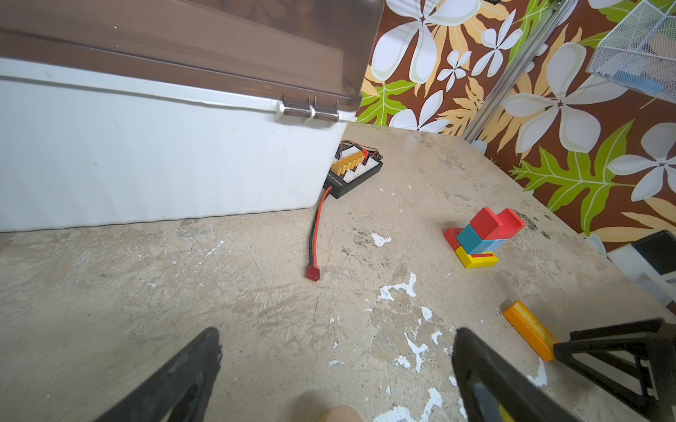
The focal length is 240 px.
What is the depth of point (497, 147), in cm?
75.9
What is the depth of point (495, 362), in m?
0.073
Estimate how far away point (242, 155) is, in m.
0.210
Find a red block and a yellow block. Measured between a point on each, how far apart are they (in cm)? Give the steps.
Red block: at (494, 227), depth ≈ 30.1 cm
Yellow block: at (484, 260), depth ≈ 33.7 cm
Offset in the image plane ≈ 4.7 cm
Depth offset = 33.7 - 30.1 = 3.6 cm
Total distance = √(offset in the image plane² + depth offset²) = √(4.7² + 3.6²) = 5.9 cm
